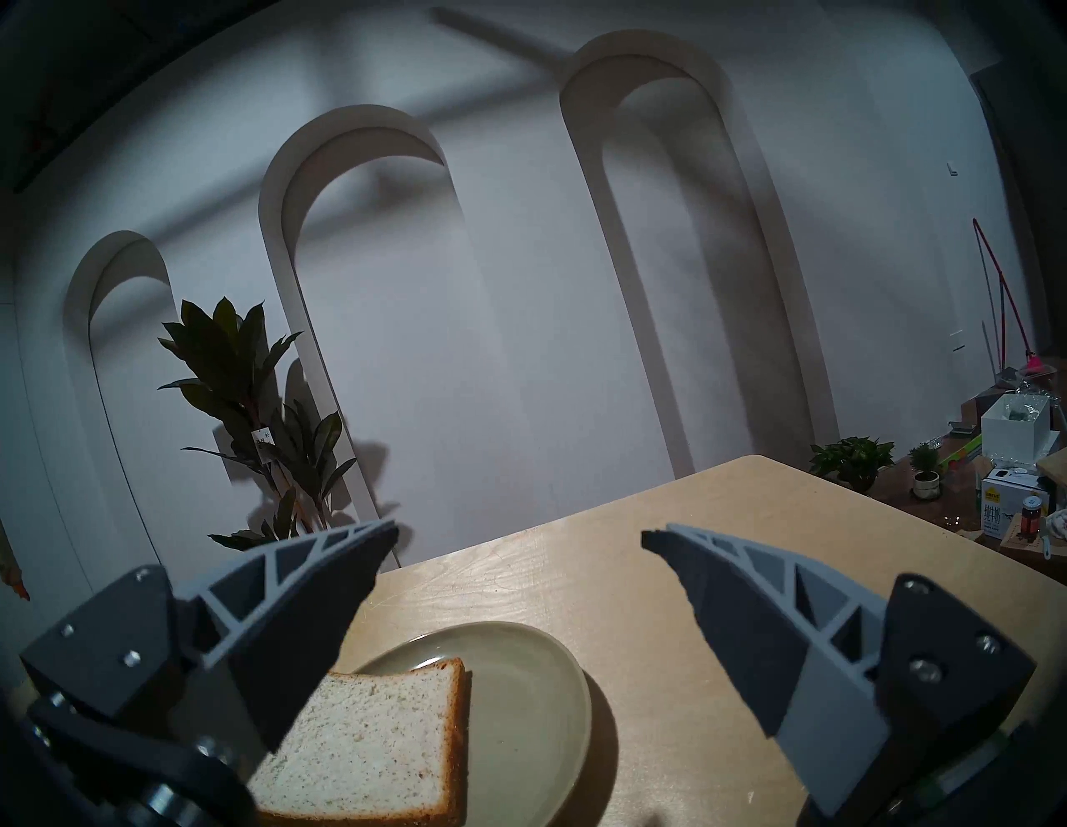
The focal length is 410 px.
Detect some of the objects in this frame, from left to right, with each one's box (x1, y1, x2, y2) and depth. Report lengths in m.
- tall green potted plant: [159, 298, 356, 550]; 1.306 m
- white bread slice: [248, 658, 469, 827]; 0.195 m
- green plate: [356, 622, 591, 827]; 0.211 m
- small potted plant: [810, 437, 894, 494]; 1.385 m
- small potted plant: [909, 443, 941, 500]; 1.283 m
- green bushy plant: [909, 443, 939, 474]; 1.280 m

